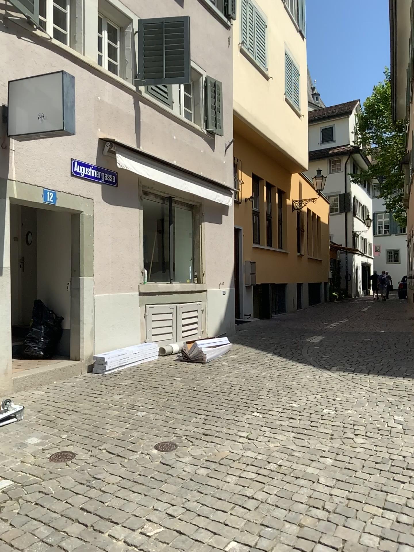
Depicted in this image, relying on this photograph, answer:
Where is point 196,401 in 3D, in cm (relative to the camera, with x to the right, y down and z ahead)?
(-12, 129, 469)

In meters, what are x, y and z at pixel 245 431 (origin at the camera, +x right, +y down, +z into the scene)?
(0.32, 1.33, 3.90)

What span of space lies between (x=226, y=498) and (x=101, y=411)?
1.95 m

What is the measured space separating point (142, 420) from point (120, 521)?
163 centimetres

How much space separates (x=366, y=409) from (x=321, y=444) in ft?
3.57

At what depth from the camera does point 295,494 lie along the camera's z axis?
2879mm

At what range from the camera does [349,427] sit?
4.09 metres

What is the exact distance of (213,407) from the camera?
4492mm

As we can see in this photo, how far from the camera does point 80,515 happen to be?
257cm

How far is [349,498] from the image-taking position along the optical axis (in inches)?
112

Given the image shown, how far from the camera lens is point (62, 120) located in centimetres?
460

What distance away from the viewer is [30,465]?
10.4 feet

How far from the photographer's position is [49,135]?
4.60 meters

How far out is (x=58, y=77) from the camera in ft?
15.1

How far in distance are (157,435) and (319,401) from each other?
6.06ft

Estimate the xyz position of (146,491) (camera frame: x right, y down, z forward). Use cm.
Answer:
(-38, 135, 286)
